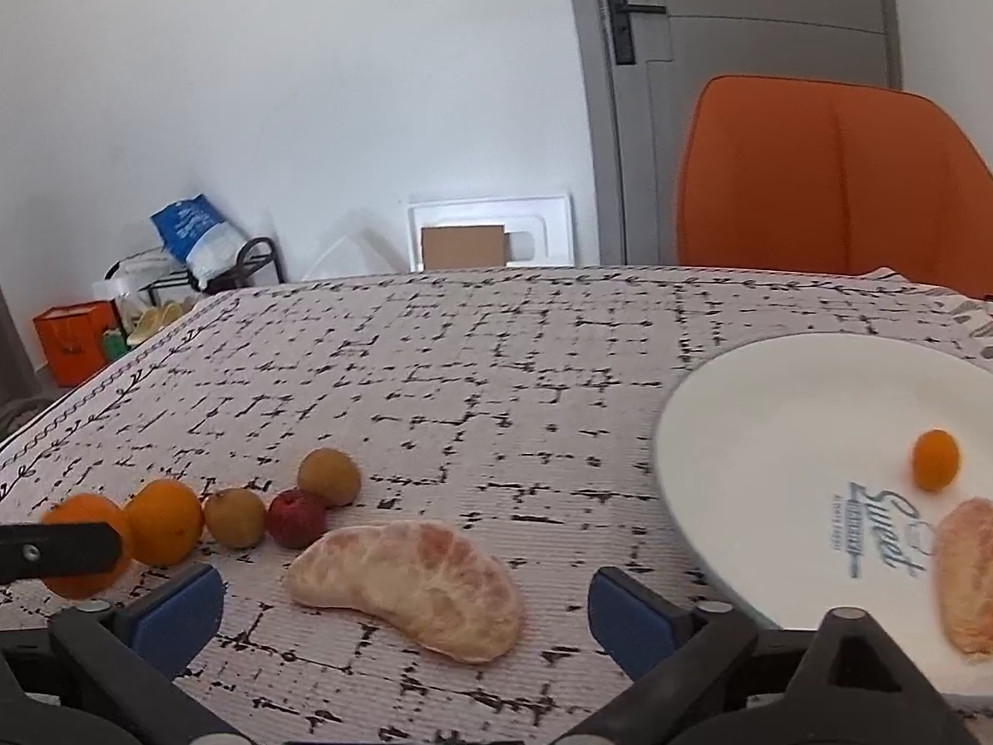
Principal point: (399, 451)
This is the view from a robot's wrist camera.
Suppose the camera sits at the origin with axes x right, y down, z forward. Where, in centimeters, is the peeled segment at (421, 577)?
(0.6, 5.2, 20.7)

